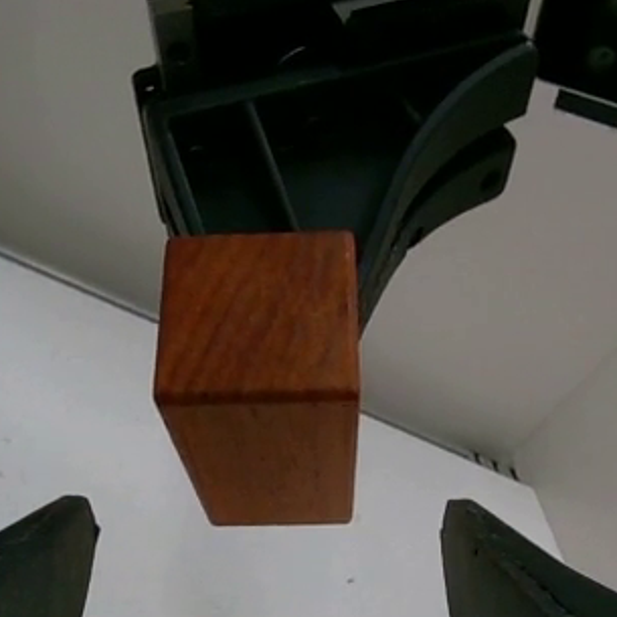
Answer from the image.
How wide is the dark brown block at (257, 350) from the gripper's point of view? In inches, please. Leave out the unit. 1.2
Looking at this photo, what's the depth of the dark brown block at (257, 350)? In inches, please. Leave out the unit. 4.7
